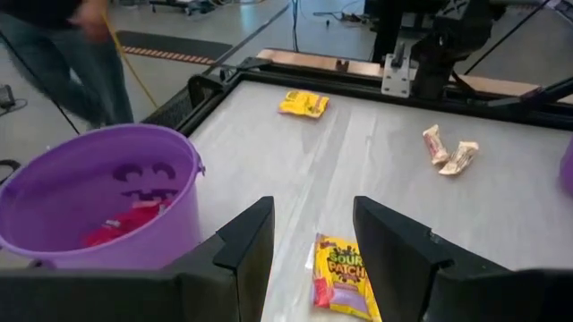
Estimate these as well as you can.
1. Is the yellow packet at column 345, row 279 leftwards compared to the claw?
no
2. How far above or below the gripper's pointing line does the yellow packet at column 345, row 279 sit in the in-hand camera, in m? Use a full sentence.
In the gripper frame, the yellow packet at column 345, row 279's up/down displacement from the approach line is 0.144 meters down.
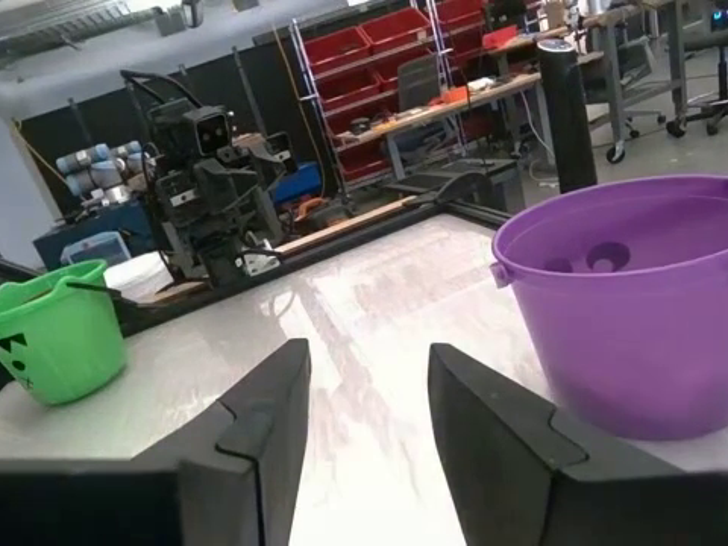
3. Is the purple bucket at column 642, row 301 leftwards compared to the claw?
no
